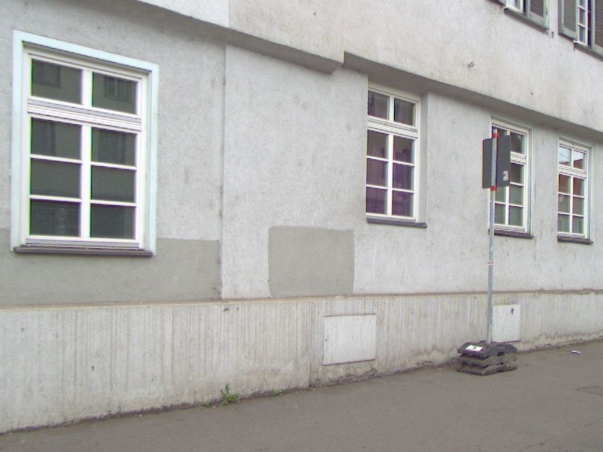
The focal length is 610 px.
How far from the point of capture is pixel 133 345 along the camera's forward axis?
5.30 metres

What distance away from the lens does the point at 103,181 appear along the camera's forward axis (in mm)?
5481

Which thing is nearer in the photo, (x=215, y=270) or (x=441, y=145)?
(x=215, y=270)

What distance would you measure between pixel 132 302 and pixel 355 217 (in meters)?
2.88

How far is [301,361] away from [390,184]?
2594 millimetres

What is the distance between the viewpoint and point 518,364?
779 cm

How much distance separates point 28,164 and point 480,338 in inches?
241

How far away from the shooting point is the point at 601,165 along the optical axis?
36.2 ft

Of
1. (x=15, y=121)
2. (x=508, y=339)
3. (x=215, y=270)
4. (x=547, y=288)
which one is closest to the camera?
(x=15, y=121)

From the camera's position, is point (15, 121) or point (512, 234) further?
point (512, 234)

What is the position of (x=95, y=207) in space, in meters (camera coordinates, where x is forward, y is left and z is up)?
(5.42, 1.80, 0.15)

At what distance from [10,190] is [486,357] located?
5.57m

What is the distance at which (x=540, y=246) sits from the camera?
9.72 m

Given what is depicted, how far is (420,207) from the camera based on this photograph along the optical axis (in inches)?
317

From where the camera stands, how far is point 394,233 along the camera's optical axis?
298 inches

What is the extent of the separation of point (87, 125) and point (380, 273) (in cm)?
371

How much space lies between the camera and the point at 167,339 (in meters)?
5.50

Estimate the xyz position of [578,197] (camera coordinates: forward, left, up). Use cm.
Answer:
(1055, -480, 47)

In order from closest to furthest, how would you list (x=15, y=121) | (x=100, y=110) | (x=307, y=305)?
1. (x=15, y=121)
2. (x=100, y=110)
3. (x=307, y=305)

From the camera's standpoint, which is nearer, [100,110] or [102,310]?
[102,310]

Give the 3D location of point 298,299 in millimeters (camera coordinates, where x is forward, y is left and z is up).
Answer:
(6425, 35, -753)

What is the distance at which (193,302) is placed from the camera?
5.66 m

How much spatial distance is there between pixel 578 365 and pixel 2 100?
24.1 ft
